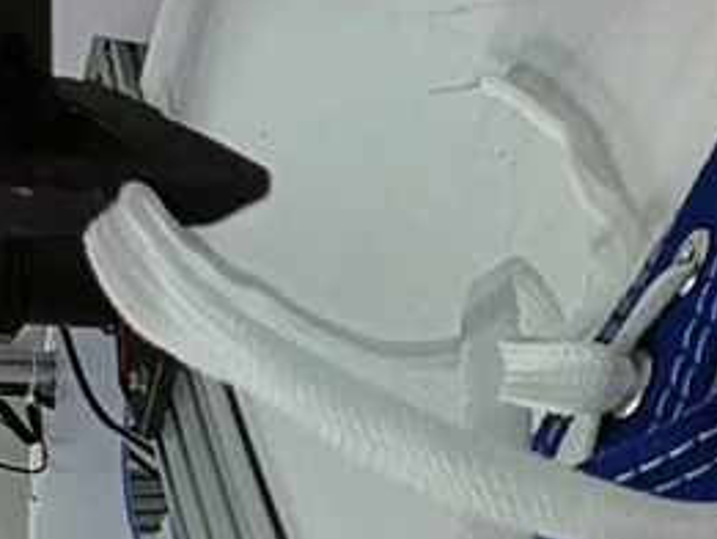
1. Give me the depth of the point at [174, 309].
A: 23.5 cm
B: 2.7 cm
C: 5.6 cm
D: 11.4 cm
D
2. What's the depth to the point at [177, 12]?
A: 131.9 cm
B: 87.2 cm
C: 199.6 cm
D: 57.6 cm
D
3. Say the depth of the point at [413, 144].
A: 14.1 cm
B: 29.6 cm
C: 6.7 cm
B
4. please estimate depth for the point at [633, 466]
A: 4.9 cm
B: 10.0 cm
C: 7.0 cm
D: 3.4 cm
B
